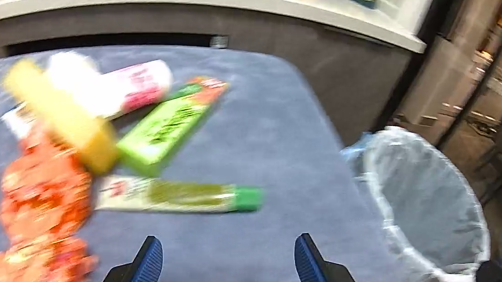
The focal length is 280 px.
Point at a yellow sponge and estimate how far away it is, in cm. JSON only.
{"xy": [93, 138], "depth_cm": 19.0}
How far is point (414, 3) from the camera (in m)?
0.657
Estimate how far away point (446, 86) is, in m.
1.657
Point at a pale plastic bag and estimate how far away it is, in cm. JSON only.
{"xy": [434, 222], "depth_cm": 38.6}
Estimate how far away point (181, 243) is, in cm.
21.6
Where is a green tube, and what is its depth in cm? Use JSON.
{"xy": [126, 193], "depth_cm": 23.0}
